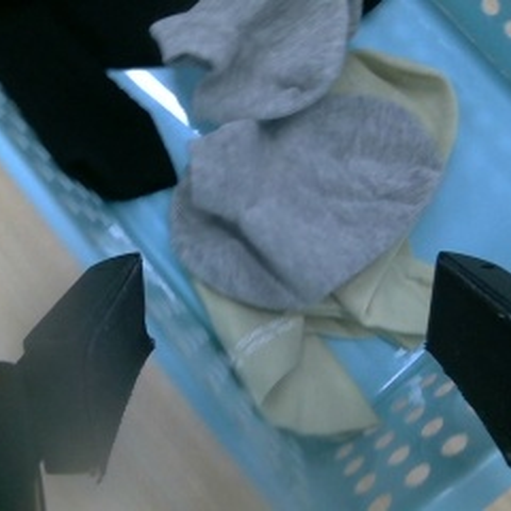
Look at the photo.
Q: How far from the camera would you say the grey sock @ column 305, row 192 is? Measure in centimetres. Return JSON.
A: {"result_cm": 19.8}
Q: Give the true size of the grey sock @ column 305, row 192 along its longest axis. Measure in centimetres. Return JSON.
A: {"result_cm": 12.1}
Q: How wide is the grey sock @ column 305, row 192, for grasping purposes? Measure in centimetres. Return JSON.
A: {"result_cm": 7.6}
